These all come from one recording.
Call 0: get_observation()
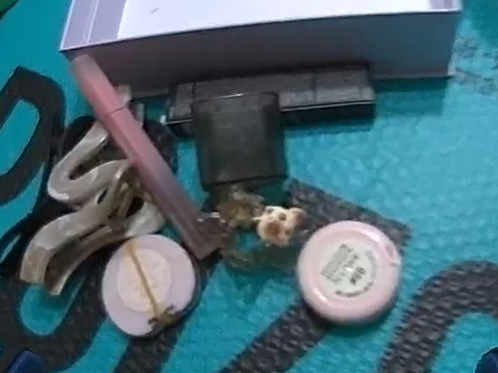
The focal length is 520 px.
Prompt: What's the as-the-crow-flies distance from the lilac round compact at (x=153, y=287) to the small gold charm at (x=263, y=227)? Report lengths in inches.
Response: Roughly 2.7 in

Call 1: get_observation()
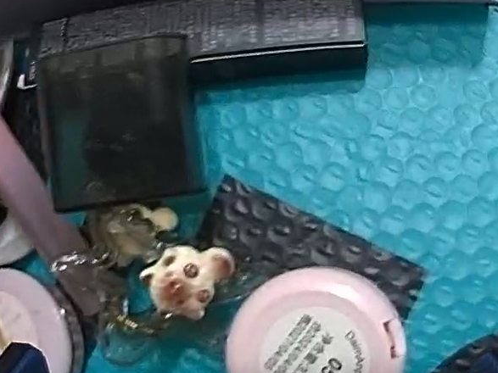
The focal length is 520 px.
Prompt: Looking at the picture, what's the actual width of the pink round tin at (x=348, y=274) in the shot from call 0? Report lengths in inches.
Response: Roughly 2.0 in

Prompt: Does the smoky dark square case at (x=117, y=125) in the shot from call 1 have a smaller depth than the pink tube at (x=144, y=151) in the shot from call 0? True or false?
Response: True

